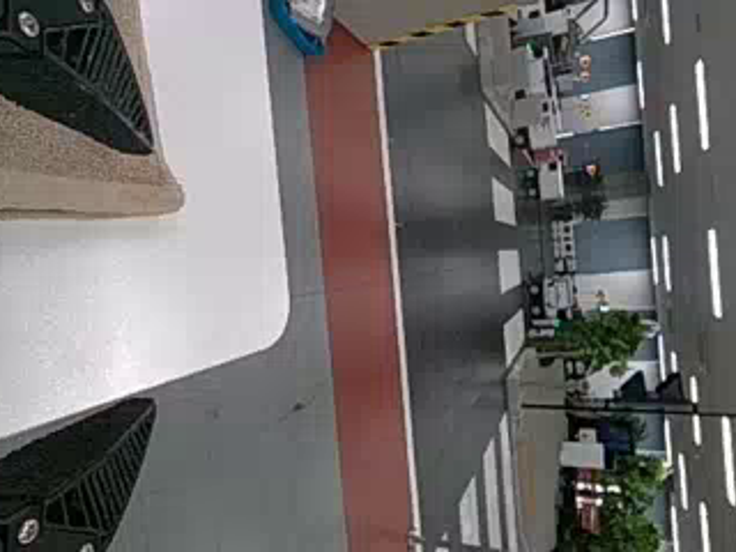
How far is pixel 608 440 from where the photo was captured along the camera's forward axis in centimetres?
1240.3

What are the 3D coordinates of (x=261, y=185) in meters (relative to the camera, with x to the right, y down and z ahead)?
(-0.085, -0.072, 0.391)

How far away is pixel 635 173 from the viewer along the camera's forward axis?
1340.1 cm

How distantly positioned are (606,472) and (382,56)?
11.63 meters

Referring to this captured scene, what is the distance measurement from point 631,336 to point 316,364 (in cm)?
790.1

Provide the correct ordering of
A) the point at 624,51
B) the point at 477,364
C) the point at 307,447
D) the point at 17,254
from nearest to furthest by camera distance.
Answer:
the point at 17,254 → the point at 307,447 → the point at 477,364 → the point at 624,51

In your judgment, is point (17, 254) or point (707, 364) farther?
point (707, 364)

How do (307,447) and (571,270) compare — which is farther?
(571,270)

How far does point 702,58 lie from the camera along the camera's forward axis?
7.15m

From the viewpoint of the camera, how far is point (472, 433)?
450.6 centimetres

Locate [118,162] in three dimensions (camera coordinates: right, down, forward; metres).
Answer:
(-0.139, -0.063, 0.271)

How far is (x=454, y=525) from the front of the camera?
3716 mm

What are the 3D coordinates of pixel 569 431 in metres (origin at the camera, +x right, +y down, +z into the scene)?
(5.025, 3.890, 12.664)

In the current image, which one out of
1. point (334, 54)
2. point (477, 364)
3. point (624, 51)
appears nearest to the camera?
point (334, 54)

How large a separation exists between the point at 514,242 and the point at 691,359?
4.64 metres

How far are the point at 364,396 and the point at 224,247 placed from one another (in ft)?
7.21

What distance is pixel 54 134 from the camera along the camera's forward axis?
24.0 cm

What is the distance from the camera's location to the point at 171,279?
303 mm

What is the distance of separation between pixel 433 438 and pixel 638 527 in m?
8.36

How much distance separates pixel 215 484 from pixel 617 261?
14729 mm

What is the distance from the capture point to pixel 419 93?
374.1 centimetres

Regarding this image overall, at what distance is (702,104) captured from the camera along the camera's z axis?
7.24 meters

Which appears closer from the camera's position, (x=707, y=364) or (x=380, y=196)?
(x=380, y=196)
